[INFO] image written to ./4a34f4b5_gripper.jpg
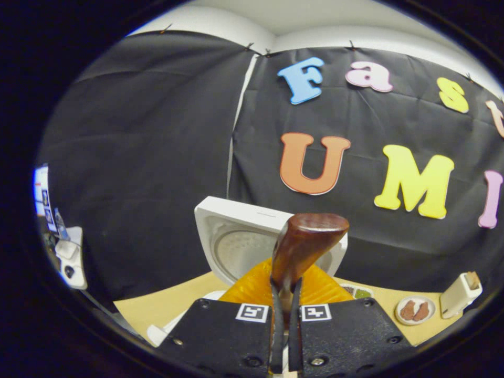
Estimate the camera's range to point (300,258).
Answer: Approximately 8.0 centimetres.
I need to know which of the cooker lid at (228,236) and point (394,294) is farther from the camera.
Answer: Point (394,294).
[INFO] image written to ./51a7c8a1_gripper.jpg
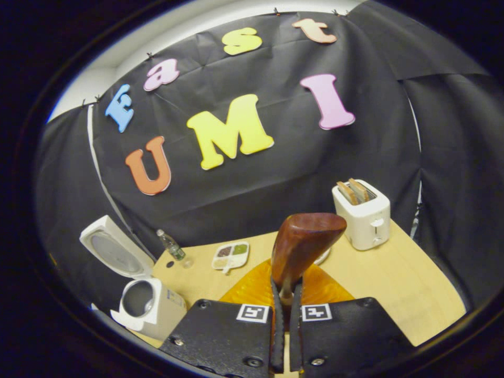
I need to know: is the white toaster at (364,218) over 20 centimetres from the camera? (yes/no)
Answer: Yes.
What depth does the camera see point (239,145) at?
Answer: Approximately 75.0 centimetres.
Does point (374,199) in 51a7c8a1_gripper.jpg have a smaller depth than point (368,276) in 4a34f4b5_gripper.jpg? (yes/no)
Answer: Yes.
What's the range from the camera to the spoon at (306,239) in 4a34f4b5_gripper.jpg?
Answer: Approximately 7.2 centimetres.
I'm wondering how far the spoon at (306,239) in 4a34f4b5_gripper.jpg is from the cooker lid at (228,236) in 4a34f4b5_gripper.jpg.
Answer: Approximately 18.7 centimetres.
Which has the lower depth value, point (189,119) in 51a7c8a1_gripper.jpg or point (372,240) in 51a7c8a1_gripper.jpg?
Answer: Point (372,240) in 51a7c8a1_gripper.jpg.
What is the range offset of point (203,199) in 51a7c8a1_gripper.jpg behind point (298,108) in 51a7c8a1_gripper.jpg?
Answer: Approximately 19.7 centimetres.
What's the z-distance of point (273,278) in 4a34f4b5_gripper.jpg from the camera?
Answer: Approximately 10.3 centimetres.
